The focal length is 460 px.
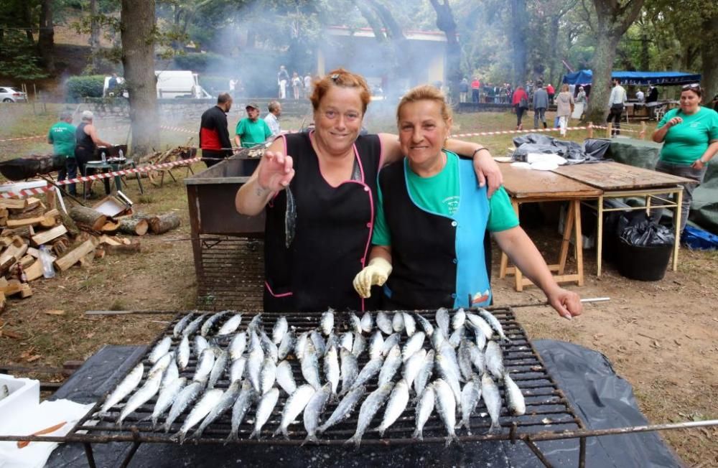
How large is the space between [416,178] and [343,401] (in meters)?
1.21

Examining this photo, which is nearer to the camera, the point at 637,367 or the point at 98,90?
the point at 637,367

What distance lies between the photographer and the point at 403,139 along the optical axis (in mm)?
2354

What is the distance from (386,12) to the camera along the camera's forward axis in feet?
73.8

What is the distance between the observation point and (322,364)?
7.23 feet

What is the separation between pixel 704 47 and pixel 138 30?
25619 millimetres

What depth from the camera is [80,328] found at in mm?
5117

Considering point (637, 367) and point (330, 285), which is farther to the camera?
point (637, 367)

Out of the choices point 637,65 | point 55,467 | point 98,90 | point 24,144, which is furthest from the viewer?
point 637,65

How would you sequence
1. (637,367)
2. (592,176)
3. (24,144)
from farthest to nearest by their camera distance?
1. (24,144)
2. (592,176)
3. (637,367)

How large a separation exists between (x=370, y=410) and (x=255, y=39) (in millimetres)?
41131

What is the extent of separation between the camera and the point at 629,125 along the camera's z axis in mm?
21609

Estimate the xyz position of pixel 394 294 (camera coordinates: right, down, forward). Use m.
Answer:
(0.21, 0.35, 2.69)

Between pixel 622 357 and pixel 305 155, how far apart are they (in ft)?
12.4

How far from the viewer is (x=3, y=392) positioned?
2402 mm

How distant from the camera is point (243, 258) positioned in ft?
21.2

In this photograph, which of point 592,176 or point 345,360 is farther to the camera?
point 592,176

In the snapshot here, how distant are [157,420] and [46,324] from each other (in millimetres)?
4300

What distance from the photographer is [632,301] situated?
5543mm

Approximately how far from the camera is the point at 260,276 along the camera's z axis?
611 cm

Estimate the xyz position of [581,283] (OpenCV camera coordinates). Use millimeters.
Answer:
(2860, 642, 5922)

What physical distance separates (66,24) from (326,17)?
84.3ft

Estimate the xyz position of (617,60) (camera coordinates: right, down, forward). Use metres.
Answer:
(23.47, -15.72, 41.72)
